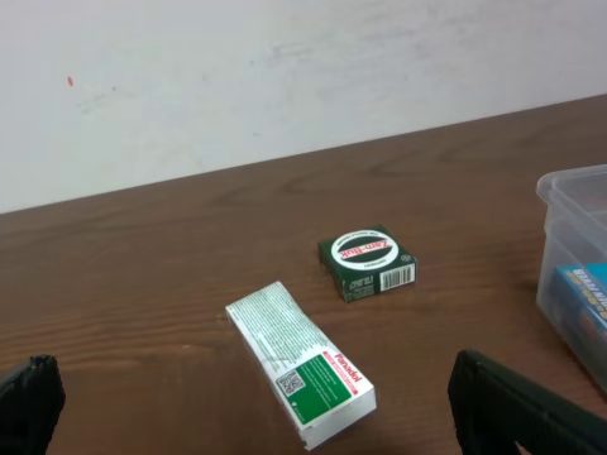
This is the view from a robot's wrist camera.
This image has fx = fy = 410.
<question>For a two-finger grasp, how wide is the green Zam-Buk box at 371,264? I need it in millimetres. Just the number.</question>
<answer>64</answer>
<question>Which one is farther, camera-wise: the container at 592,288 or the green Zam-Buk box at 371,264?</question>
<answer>green Zam-Buk box</answer>
